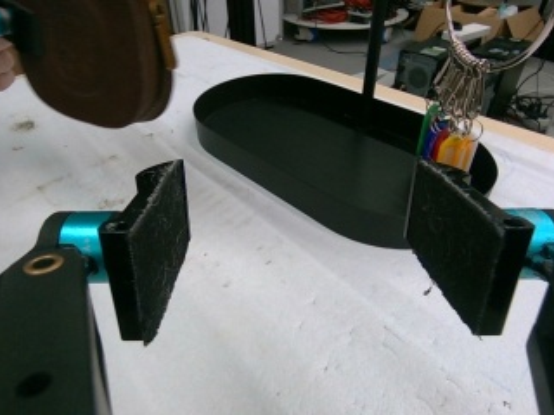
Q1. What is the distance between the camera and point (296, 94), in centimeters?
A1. It's about 44.0cm away.

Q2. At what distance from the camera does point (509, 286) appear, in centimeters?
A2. Maybe 7.7cm.

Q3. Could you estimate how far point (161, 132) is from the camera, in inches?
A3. It's 15.7in away.

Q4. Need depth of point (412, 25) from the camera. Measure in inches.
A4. Roughly 113.4in from the viewpoint.

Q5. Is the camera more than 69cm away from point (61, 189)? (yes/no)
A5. no

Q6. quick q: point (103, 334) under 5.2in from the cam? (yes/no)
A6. no

